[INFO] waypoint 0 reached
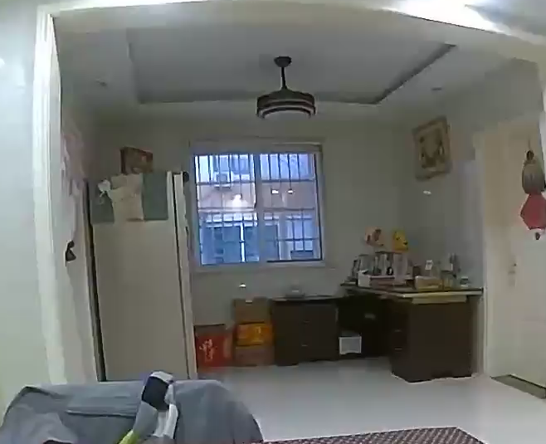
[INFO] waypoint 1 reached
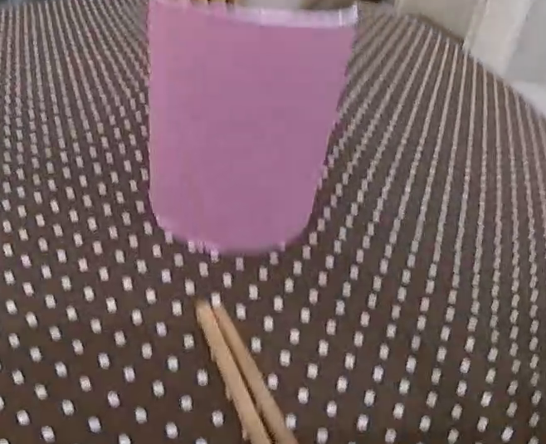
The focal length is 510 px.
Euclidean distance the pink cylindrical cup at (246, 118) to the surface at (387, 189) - 0.13m
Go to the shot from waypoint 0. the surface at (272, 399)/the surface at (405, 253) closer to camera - The surface at (272, 399)
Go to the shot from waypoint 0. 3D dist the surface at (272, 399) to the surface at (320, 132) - 2.81m
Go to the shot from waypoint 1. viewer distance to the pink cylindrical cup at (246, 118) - 0.20m
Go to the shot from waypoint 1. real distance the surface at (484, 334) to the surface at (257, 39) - 0.16m
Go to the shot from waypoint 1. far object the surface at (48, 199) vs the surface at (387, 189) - The surface at (387, 189)
